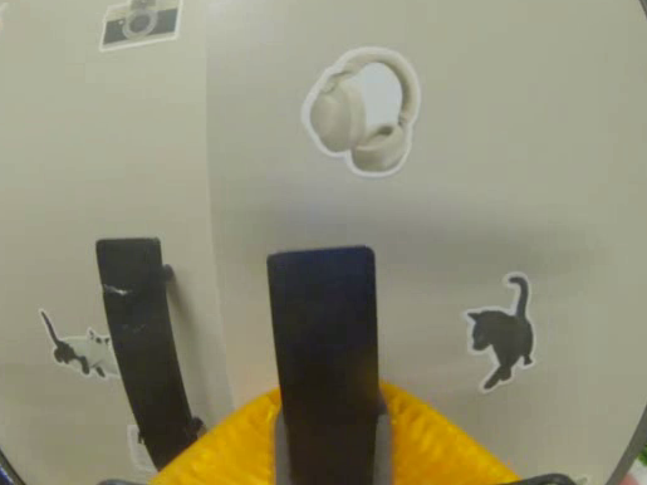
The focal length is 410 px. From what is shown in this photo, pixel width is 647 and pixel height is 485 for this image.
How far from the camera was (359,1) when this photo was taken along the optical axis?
13.8 centimetres

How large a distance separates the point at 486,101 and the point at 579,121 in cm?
6.0

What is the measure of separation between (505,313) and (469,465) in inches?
5.22

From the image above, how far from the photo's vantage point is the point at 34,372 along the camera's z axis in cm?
18.6

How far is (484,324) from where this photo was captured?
19.5 centimetres

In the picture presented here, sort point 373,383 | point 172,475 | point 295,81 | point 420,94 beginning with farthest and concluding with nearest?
point 420,94
point 295,81
point 373,383
point 172,475

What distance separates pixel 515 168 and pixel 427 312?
0.094 m

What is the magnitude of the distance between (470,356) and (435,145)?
124 mm

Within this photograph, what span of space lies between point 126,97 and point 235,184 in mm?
90

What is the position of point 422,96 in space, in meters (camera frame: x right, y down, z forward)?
(0.047, -0.078, 0.176)

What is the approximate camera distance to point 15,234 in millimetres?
177

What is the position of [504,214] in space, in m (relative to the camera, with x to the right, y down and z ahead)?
(0.091, -0.015, 0.188)

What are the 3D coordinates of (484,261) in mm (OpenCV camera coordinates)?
(80, 12, 191)

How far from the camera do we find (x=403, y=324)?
0.193 meters

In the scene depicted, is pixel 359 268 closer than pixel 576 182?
Yes

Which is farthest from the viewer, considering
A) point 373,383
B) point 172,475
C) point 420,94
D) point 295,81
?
point 420,94

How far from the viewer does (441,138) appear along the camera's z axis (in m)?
0.181

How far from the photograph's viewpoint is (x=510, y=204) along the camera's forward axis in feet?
0.616

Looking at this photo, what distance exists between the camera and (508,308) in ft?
0.639

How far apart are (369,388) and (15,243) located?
0.202 m

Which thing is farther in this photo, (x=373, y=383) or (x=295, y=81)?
(x=295, y=81)

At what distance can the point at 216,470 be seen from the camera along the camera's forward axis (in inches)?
3.15

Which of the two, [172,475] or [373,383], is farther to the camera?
[373,383]
